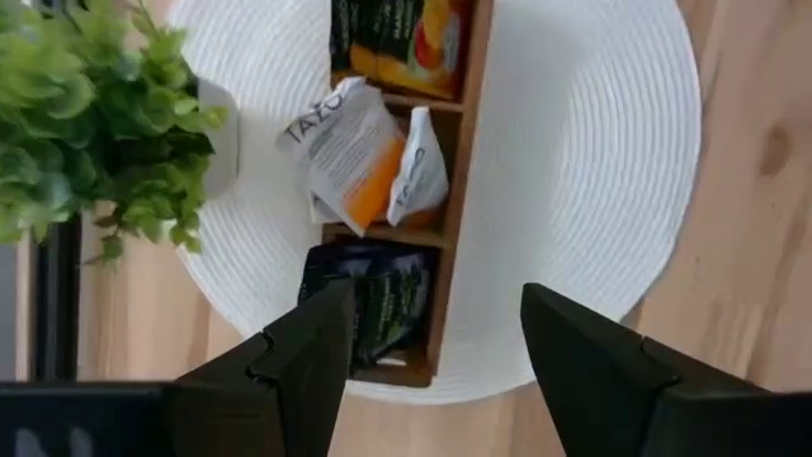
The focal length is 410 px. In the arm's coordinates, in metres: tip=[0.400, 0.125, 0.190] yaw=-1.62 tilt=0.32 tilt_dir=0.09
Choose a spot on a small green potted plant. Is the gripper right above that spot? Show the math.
Small green potted plant: at (88, 114)
Where the gripper would land: (437, 257)
Offset right in the image ≈ -0.125 m
Offset up in the image ≈ 0.060 m
Image right, in the arm's axes = (cos(yaw), sin(yaw)) = (cos(-1.62), sin(-1.62)) = (-0.049, -0.999)
Image up, in the arm's axes = (-sin(yaw), cos(yaw)) = (0.999, -0.049)
Move = offset right × image right + offset up × image up = -0.125 × (-0.049, -0.999) + 0.060 × (0.999, -0.049) = (0.066, 0.122) m
Target = tip + move = (0.400, 0.125) + (0.066, 0.122) = (0.466, 0.247) m
Length of the move = √(0.066² + 0.122²) = 0.139 m
Lined up (within 0.02 m)? 0.139 ≥ 0.02, so no
